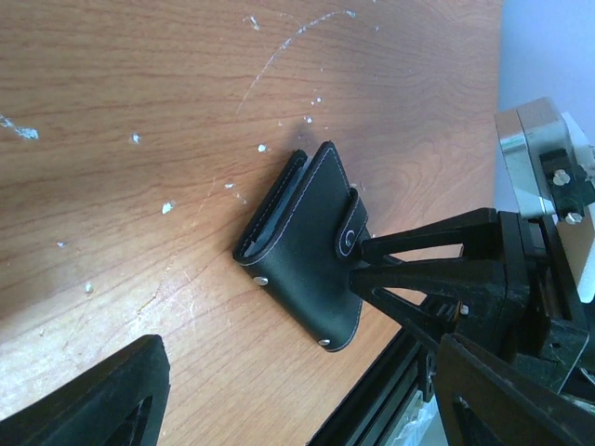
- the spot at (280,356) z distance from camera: 20.1 cm
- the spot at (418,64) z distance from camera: 31.4 cm
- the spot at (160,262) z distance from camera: 13.8 cm
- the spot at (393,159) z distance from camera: 29.2 cm
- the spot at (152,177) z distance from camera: 13.2 cm
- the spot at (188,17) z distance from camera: 13.7 cm
